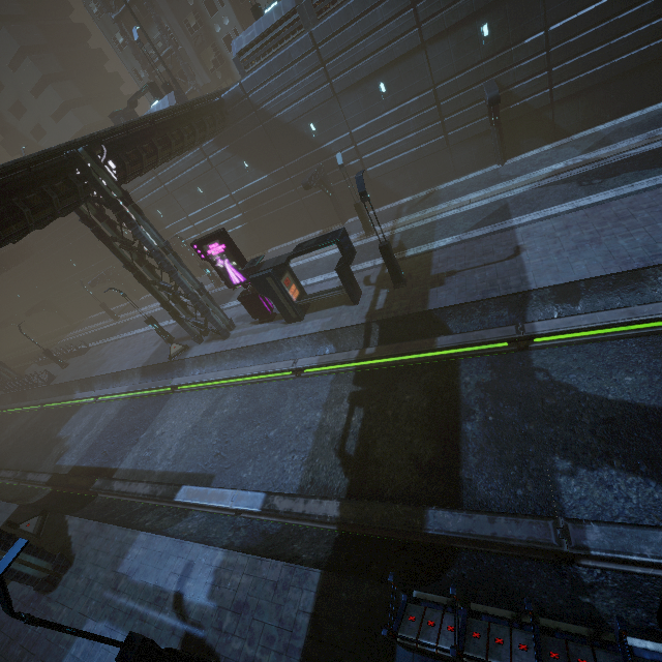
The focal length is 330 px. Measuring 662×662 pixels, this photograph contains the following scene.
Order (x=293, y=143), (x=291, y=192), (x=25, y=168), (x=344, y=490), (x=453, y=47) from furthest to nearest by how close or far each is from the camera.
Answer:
(x=291, y=192), (x=293, y=143), (x=453, y=47), (x=25, y=168), (x=344, y=490)

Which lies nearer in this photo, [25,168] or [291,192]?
[25,168]

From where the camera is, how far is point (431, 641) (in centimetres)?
609

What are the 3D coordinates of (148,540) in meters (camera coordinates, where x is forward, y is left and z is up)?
(11.95, 6.59, -7.56)

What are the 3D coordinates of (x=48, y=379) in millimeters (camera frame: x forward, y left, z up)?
(32531, 27804, -4727)

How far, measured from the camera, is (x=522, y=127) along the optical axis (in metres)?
21.1

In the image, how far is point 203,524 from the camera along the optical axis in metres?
12.4

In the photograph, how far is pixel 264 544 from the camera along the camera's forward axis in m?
10.5

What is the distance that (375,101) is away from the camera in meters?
22.2

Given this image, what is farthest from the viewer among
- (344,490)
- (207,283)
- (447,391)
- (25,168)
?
(207,283)

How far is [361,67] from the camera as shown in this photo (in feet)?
68.9

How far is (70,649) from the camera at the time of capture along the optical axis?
1015 cm

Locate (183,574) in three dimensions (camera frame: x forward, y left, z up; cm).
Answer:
(1028, 458, -757)

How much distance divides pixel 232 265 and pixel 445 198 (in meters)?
14.8

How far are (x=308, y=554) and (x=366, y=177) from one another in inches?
964

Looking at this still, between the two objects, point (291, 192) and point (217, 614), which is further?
point (291, 192)

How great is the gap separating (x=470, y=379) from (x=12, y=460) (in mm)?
33573

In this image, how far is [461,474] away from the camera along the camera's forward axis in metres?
9.80

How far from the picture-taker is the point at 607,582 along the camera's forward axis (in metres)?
6.81

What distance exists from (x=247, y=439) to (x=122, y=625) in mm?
6976

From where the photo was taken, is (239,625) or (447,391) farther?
(447,391)

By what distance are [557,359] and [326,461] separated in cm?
879

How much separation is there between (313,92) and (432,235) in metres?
13.3
